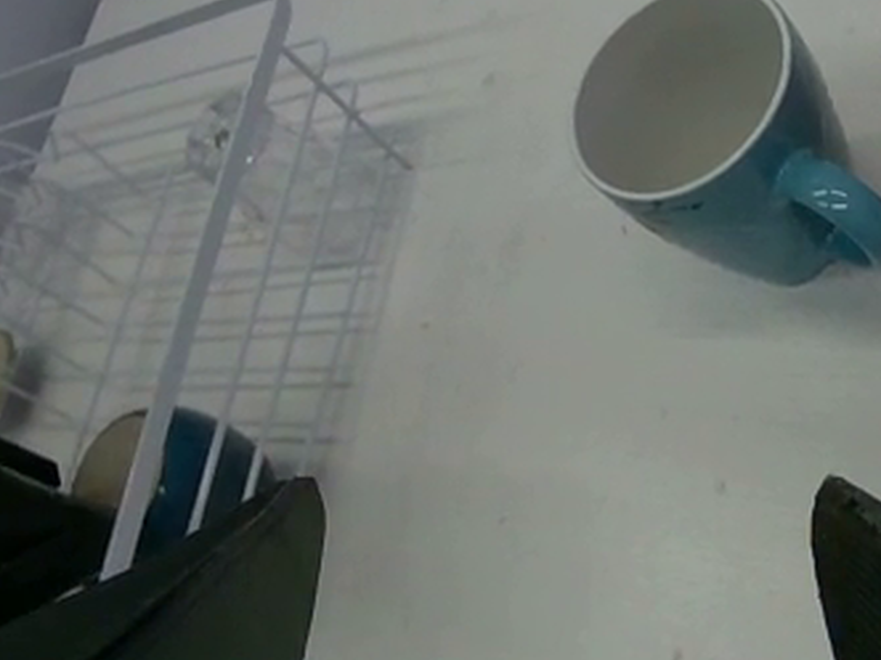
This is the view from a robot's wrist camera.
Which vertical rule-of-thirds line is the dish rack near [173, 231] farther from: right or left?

right

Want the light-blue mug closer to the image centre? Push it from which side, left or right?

right

